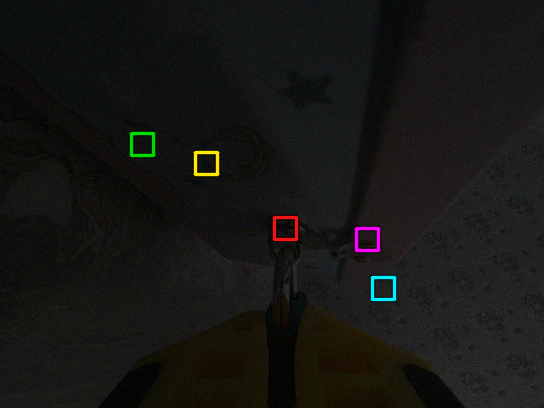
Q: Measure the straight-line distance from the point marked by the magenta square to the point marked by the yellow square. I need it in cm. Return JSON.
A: {"answer_cm": 4.8}
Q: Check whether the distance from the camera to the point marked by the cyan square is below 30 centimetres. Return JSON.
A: {"answer": false}
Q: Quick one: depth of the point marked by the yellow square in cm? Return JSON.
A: {"answer_cm": 7.6}
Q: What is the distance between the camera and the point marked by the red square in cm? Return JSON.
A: {"answer_cm": 9.3}
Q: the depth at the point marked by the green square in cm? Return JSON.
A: {"answer_cm": 7.4}
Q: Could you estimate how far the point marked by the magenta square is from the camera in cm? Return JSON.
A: {"answer_cm": 9.2}
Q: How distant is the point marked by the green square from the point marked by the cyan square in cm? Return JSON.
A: {"answer_cm": 67.4}
